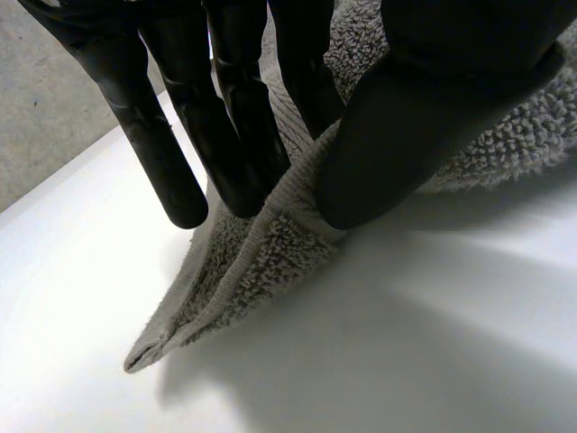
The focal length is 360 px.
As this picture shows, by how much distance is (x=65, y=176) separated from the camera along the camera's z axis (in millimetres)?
546

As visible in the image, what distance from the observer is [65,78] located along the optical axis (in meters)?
0.596

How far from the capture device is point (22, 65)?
560 millimetres

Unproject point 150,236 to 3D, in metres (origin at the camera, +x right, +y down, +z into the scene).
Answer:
(-0.114, 0.014, 0.288)

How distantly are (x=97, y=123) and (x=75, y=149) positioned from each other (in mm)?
62

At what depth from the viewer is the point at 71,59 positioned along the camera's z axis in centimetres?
59.5

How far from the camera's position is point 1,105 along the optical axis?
558 mm

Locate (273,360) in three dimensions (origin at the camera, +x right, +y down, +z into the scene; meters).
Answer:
(-0.007, 0.064, 0.160)

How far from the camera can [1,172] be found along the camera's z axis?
22.70 inches

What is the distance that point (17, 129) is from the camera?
576mm

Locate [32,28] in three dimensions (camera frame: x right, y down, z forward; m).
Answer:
(-0.407, -0.304, 0.558)

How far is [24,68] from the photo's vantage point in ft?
1.847

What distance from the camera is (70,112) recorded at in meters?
0.613

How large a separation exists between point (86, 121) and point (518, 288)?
2.293 ft
